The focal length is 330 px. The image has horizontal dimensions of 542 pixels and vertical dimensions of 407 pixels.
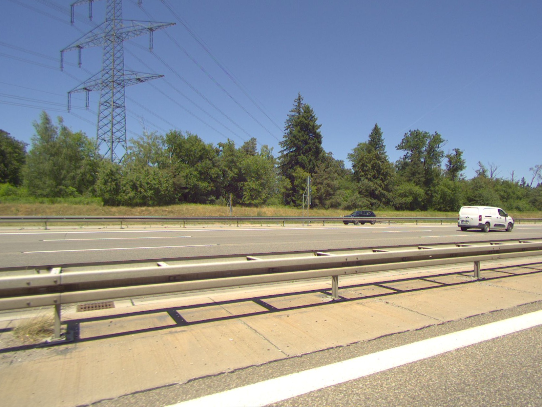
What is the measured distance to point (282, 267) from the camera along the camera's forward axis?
465cm

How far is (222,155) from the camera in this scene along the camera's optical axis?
6903 cm

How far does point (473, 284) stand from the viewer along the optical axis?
6.41 metres

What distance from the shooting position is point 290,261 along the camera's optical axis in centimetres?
464

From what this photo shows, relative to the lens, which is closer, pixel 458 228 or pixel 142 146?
pixel 458 228

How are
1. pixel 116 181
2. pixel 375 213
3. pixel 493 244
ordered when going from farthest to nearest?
pixel 116 181
pixel 375 213
pixel 493 244

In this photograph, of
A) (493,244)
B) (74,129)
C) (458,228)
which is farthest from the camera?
(74,129)

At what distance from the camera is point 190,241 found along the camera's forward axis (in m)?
12.6

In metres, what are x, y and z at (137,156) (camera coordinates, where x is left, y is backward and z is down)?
(24.58, -61.26, -8.36)

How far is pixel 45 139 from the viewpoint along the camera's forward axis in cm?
5643

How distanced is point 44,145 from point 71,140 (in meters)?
4.86

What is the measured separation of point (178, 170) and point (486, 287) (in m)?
63.6

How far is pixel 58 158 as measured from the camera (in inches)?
2240

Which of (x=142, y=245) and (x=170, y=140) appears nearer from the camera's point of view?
(x=142, y=245)

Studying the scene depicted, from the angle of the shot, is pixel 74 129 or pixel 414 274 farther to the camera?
pixel 74 129

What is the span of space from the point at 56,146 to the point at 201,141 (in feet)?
82.9

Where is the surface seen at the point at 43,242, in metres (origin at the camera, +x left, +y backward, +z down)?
(7.88, -11.51, 1.30)

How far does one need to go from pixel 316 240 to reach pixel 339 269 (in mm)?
8728

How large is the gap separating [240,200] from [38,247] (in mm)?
62963

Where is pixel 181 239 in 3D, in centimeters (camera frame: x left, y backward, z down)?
(357, -1325, 139)

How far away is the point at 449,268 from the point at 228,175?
200ft

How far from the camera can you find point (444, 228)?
77.0ft

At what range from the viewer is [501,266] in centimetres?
859
